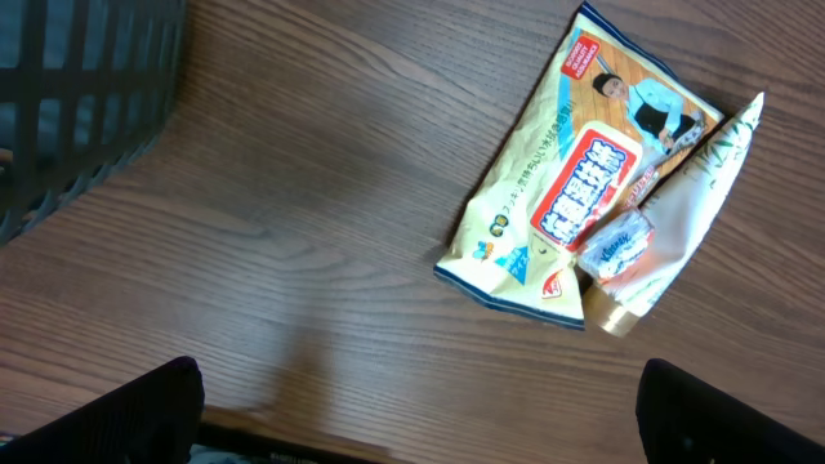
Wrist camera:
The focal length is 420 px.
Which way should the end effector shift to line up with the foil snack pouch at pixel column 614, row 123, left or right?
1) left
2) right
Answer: 2) right
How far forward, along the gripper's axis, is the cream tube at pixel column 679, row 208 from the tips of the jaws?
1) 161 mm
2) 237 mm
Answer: 2) 237 mm
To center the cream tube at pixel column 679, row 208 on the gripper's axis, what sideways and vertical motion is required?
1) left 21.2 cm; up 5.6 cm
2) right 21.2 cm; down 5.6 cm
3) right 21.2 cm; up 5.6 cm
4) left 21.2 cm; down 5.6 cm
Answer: 2) right 21.2 cm; down 5.6 cm
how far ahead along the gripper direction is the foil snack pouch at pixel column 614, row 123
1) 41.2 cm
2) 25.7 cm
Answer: 2) 25.7 cm
